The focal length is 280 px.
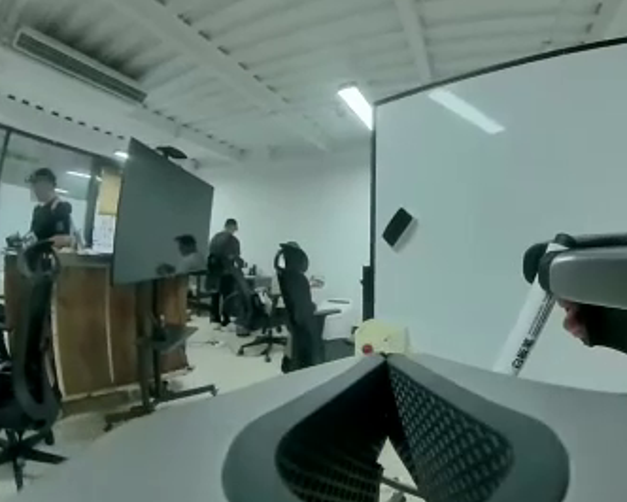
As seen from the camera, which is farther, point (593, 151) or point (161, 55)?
point (161, 55)

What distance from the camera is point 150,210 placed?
1586 mm

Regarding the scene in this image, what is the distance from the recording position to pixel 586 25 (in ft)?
3.742

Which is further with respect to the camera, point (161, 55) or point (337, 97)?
point (337, 97)

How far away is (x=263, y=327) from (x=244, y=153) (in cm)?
325.5

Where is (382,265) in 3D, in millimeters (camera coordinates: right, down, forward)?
(211, 47, 874)

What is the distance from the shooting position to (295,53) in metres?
2.312

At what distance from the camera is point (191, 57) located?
2.152 m

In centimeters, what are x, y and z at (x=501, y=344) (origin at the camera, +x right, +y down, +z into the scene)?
(45.9, 25.7, 61.5)

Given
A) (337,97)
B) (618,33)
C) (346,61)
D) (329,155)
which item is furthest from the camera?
(329,155)

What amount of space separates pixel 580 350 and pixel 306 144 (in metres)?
4.593

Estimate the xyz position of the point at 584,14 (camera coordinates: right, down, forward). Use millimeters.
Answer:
(1946, -1781, 1050)

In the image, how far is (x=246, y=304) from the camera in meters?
3.244

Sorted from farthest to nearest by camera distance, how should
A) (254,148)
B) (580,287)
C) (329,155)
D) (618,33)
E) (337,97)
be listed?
(254,148)
(329,155)
(337,97)
(618,33)
(580,287)

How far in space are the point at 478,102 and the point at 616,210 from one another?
46.9 cm

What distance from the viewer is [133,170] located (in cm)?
136.8

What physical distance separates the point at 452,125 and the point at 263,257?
4.337 m

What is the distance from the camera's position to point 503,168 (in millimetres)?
599

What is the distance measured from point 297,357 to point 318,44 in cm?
246.2

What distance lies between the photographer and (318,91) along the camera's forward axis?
297.3 centimetres

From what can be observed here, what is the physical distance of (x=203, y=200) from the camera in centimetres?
233.0

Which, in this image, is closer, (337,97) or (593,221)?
(593,221)

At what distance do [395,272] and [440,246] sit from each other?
16.7cm
